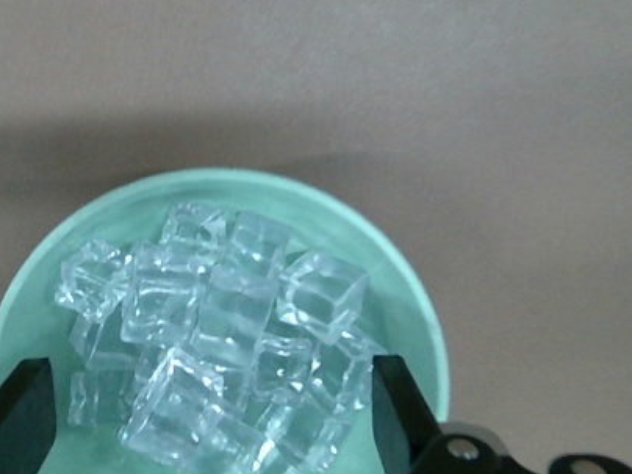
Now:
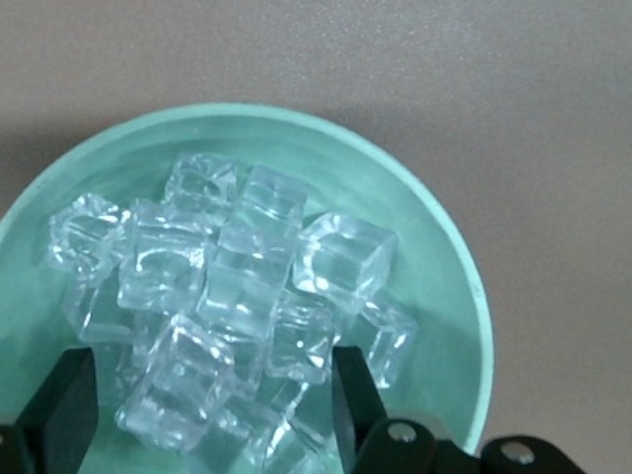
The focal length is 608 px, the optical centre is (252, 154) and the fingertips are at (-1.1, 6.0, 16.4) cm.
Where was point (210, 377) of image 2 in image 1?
[201, 405]
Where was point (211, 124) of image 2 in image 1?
[202, 182]
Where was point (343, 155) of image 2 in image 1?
[320, 208]
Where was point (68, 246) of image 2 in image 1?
[76, 287]
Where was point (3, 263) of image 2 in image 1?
[21, 305]
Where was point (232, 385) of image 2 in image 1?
[222, 409]
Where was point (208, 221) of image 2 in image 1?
[201, 261]
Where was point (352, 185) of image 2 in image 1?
[329, 229]
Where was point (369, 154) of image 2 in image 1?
[342, 213]
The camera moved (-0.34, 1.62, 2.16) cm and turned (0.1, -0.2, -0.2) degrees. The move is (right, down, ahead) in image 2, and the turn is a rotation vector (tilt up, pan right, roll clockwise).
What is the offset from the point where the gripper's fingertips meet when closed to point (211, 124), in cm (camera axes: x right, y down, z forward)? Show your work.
Same point in image 1: (202, 182)
Lens distortion: small
Corrected for the turn = (202, 182) rotated by (-0.1, 0.2, 0.2) degrees = (204, 183)
Shift in y = 183 - 124 = 59 px
Pixels from centre = 183 - 154 = 29 px
Depth = (focal length * move down - pixels from centre * move ahead) / shift = (608 * 1.62 - 29 * 2.16) / 59 = (984.96 - 62.64) / 59 = 922.32 / 59 = 15.6 cm
Right of the camera = (x - centre x) * depth / focal length = (211 - 252) * 15.6 / 608 = -1.1 cm
Down from the camera = (y - centre y) * depth / focal length = (124 - 154) * 15.6 / 608 = -0.8 cm
From the fingertips = (right, down, depth) - fingertips = (-1.1, -0.8, 15.6) - (-1.1, 6.0, 16.4) = (0.0, -6.8, -0.8) cm
Between the fingers? no
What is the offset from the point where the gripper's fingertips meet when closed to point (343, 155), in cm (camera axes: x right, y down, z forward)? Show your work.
Same point in image 1: (320, 208)
Lens distortion: small
Corrected for the turn = (320, 208) rotated by (-0.1, 0.2, 0.2) degrees = (322, 209)
Shift in y = 209 - 155 = 54 px
Pixels from centre = 209 - 154 = 55 px
Depth = (focal length * move down - pixels from centre * move ahead) / shift = (608 * 1.62 - 55 * 2.16) / 54 = (984.96 - 118.8) / 54 = 866.16 / 54 = 16.0 cm
Right of the camera = (x - centre x) * depth / focal length = (343 - 252) * 16.0 / 608 = 2.4 cm
Down from the camera = (y - centre y) * depth / focal length = (155 - 154) * 16.0 / 608 = 0.0 cm
From the fingertips = (right, down, depth) - fingertips = (2.4, 0.0, 16.0) - (-1.1, 6.0, 16.4) = (3.5, -6.0, -0.4) cm
Between the fingers? no
